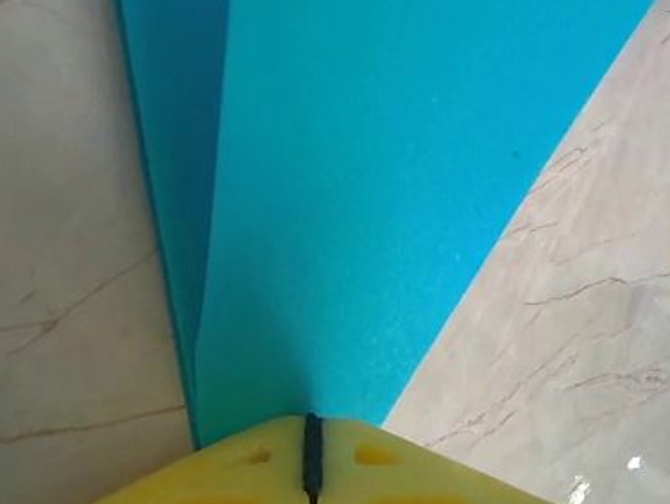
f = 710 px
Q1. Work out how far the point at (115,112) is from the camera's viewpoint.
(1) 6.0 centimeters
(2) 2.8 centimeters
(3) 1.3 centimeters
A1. 1

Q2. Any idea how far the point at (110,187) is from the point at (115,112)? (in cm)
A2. 0.7 centimeters

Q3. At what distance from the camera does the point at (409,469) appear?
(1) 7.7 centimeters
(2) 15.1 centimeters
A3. 1

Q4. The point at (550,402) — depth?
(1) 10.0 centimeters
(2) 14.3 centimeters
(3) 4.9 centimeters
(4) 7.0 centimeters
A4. 2

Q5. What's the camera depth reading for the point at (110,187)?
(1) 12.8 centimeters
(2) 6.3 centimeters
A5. 2

